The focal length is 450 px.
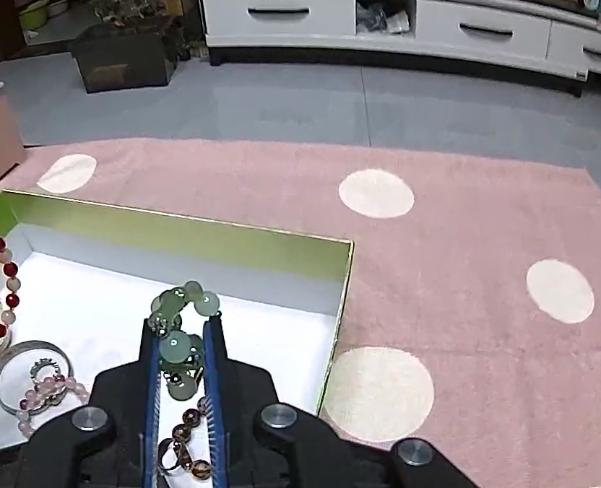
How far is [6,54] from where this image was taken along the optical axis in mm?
2080

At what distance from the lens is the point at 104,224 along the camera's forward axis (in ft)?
0.966

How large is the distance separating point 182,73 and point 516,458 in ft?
5.886

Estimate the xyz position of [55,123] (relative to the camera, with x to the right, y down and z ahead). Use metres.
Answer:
(-0.888, -0.449, 1.419)

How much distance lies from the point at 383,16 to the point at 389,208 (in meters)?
1.493

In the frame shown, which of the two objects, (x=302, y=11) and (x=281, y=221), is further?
(x=302, y=11)

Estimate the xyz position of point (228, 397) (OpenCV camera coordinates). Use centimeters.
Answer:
(-1.4, 3.3, 9.1)

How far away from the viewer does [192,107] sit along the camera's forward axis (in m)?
1.466

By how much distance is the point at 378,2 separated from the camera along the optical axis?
1590 millimetres

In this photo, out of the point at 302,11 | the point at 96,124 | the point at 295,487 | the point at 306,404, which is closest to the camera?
the point at 295,487

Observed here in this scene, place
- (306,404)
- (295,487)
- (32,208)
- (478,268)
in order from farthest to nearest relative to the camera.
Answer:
1. (478,268)
2. (32,208)
3. (306,404)
4. (295,487)

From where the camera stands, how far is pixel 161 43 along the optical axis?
148.7 cm

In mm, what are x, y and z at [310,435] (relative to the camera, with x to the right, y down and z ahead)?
(3, 36, 79)

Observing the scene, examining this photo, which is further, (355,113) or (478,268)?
(355,113)

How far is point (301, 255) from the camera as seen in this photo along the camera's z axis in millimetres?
276

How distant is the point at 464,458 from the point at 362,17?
168.6 centimetres

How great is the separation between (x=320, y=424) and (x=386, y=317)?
239 millimetres

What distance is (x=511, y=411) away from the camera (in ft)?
0.848

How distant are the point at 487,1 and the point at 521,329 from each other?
1592mm

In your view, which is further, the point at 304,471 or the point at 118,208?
the point at 118,208

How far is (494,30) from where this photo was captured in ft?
4.930

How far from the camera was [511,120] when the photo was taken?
1462 mm

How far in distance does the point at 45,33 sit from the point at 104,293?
9.692 feet
